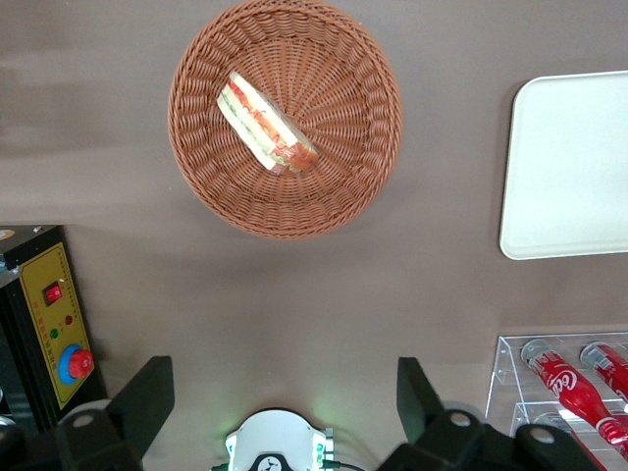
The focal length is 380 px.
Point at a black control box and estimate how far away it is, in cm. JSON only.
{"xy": [44, 314], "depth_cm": 52.3}
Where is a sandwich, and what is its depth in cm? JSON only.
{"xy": [266, 127], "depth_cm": 43.1}
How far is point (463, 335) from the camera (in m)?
0.653
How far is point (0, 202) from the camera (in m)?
0.559
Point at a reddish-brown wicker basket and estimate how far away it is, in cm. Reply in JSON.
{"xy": [197, 177], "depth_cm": 50.6}
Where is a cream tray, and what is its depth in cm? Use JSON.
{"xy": [574, 167], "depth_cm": 55.4}
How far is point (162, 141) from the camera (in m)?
0.532
